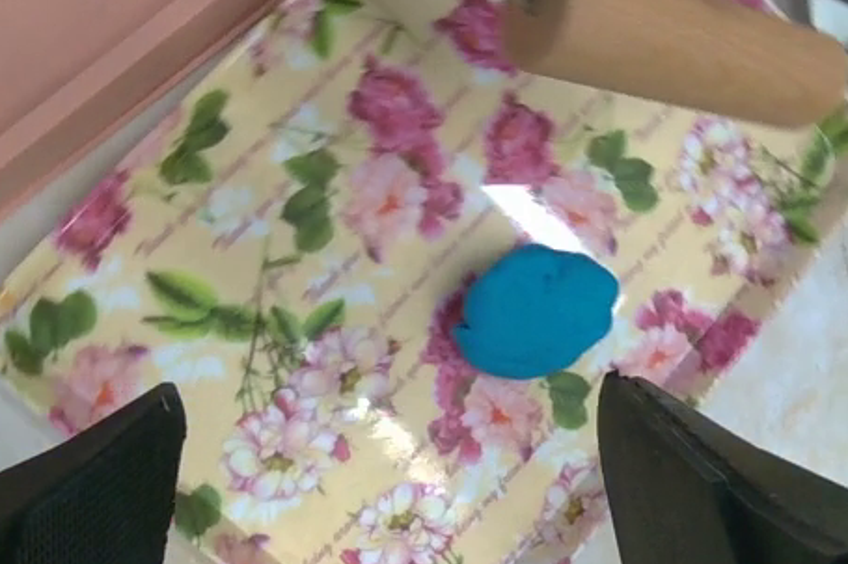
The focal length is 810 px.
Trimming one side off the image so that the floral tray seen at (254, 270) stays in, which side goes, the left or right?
Right.

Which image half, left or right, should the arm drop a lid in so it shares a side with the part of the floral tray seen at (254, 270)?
Left.

